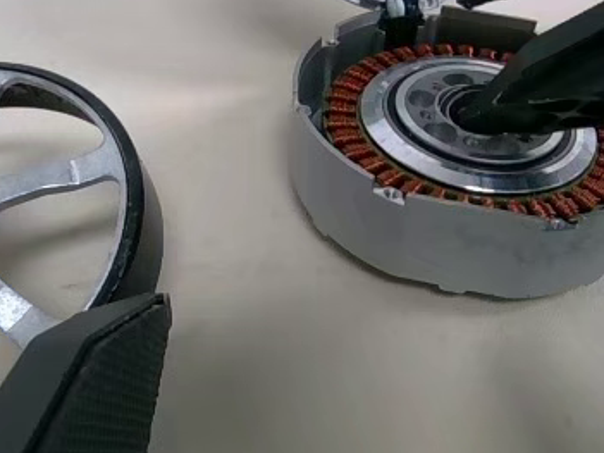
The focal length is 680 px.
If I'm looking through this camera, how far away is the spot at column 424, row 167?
147 mm

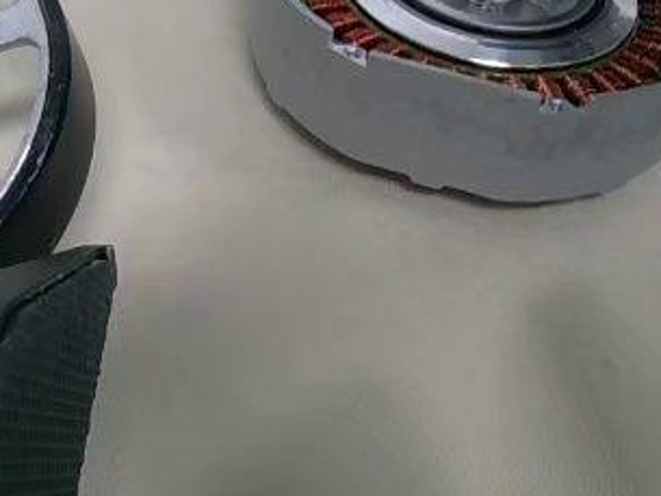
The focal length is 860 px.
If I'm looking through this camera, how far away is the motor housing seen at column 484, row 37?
145 mm

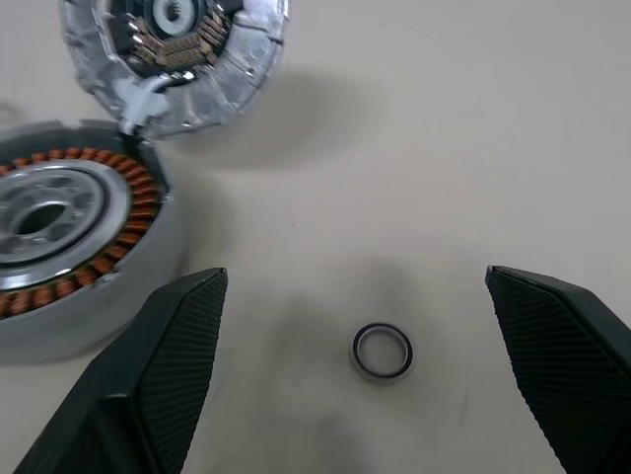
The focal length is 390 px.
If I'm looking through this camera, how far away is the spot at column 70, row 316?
109 mm

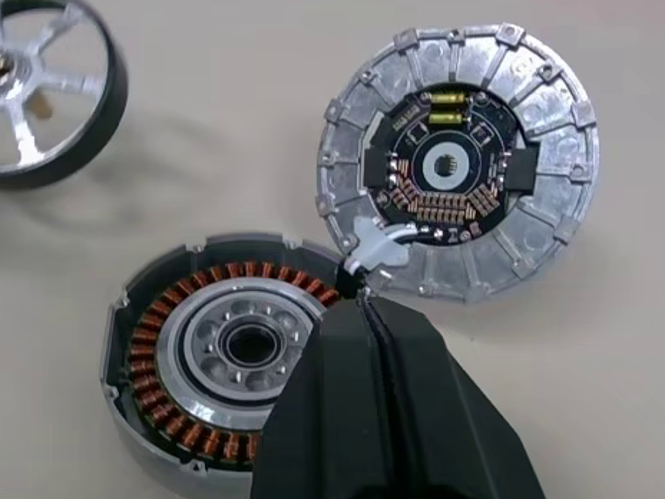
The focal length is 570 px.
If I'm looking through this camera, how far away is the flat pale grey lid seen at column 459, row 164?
194 mm

